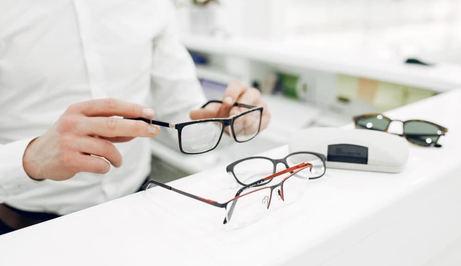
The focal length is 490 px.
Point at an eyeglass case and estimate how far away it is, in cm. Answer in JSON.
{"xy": [354, 148], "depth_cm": 65.2}
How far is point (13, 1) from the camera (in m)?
0.89
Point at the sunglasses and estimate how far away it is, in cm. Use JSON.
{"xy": [409, 128], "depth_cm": 73.4}
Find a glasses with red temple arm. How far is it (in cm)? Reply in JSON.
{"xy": [256, 197], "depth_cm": 57.7}
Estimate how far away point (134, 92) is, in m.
1.07
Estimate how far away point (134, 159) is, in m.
1.09
